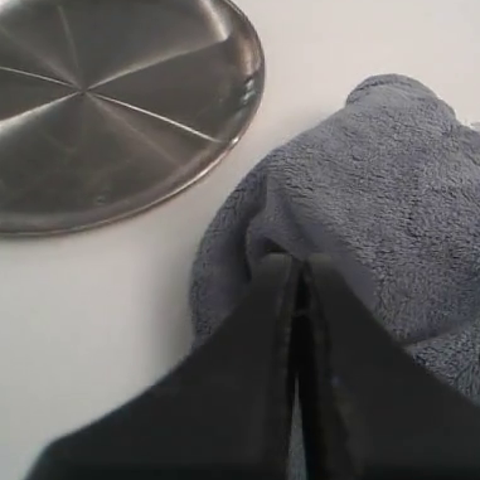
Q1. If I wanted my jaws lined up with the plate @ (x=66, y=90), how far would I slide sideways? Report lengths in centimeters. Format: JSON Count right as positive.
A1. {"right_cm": -16}

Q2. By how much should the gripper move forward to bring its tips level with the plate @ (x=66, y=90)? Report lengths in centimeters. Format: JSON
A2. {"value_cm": 35}

